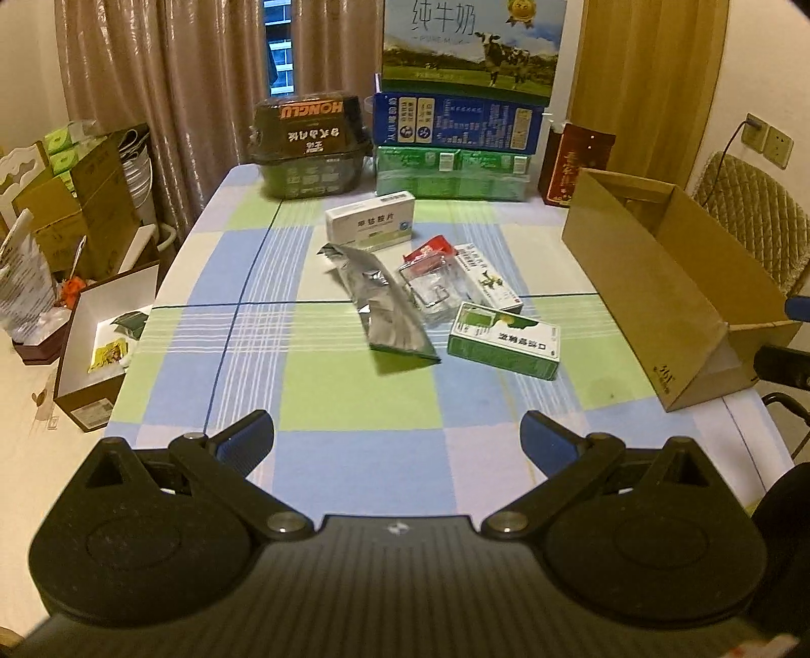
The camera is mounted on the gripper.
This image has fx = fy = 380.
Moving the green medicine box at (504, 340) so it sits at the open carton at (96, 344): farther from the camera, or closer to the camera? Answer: farther
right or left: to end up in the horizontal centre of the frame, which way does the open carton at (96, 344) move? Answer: right
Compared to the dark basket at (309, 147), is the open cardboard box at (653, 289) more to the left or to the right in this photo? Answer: right
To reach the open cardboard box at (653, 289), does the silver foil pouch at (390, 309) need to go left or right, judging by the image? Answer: right
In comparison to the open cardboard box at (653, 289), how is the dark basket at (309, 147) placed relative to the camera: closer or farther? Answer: farther
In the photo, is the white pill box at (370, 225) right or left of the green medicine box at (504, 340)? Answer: left
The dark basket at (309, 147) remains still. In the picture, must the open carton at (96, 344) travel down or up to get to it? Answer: up
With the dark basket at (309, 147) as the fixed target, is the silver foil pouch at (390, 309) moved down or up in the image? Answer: up
